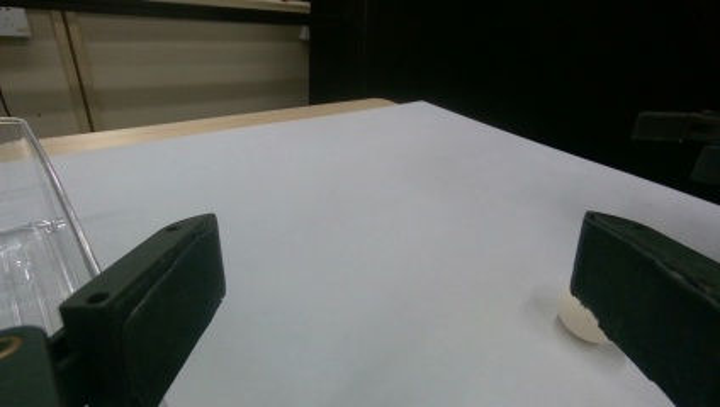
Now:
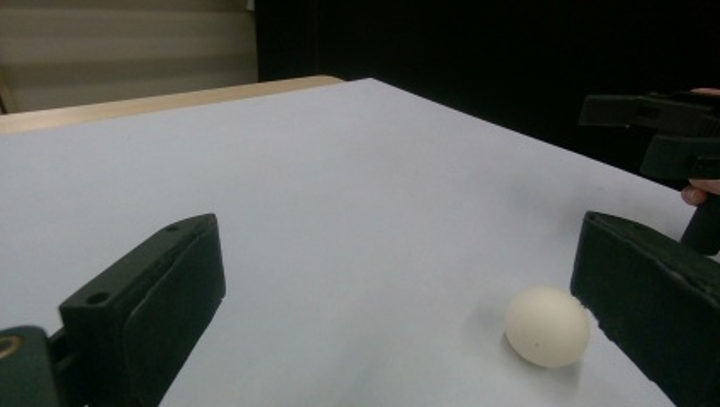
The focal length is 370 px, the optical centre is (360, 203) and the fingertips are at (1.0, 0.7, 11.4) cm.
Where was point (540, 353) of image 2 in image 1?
[591, 328]
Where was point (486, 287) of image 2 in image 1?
[539, 281]
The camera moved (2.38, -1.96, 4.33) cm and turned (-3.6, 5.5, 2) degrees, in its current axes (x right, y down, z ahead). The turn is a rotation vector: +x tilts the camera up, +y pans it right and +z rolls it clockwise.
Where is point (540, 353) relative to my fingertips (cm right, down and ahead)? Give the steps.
Same point in image 1: (591, 328)
Lens distortion: small
Without the rotation = (591, 328) rotated by (3.6, -5.5, -2) degrees = (544, 290)
Disparity in y = 290 − 353 = -63 px
Pixels from centre = 290 − 203 = 87 px
Depth = (focal length × move down − pixels from centre × move ahead) / disparity = (370 × (-1.96) − 87 × 4.33) / (-63) = (-725.2 − 376.71) / (-63) = -1101.91 / (-63) = 17.5 cm
Right of the camera = (x − centre x) × depth / focal length = (540 − 360) × 17.5 / 370 = 8.5 cm
Down from the camera = (y − centre y) × depth / focal length = (353 − 203) × 17.5 / 370 = 7.1 cm
From the fingertips = (right, down, depth) − fingertips = (8.5, 7.1, 17.5) − (1.0, 0.7, 11.4) = (7.5, 6.4, 6.1) cm
Between the fingers? no
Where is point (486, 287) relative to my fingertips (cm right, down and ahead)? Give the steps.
Same point in image 1: (539, 281)
Lens distortion: small
Without the rotation = (539, 281) rotated by (3.6, -5.5, -2) degrees = (497, 249)
Disparity in y = 249 − 287 = -38 px
Pixels from centre = 249 − 203 = 46 px
Depth = (focal length × move down − pixels from centre × move ahead) / disparity = (370 × (-1.96) − 46 × 4.33) / (-38) = (-725.2 − 199.18) / (-38) = -924.38 / (-38) = 24.3 cm
Right of the camera = (x − centre x) × depth / focal length = (486 − 360) × 24.3 / 370 = 8.3 cm
Down from the camera = (y − centre y) × depth / focal length = (287 − 203) × 24.3 / 370 = 5.5 cm
From the fingertips = (right, down, depth) − fingertips = (8.3, 5.5, 24.3) − (1.0, 0.7, 11.4) = (7.3, 4.8, 12.9) cm
Between the fingers? no
